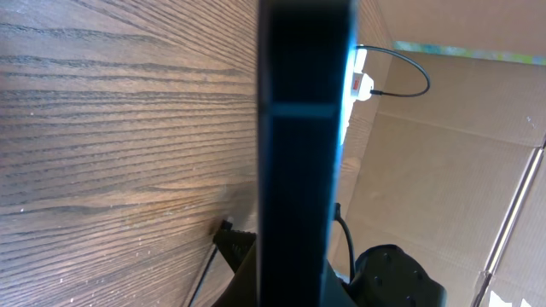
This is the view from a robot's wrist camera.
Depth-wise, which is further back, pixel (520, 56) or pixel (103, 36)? pixel (520, 56)
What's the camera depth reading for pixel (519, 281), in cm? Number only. 76.2
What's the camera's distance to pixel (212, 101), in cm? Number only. 27.3
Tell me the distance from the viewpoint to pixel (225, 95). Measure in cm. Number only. 28.7
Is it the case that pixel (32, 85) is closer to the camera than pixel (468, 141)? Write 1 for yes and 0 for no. 1
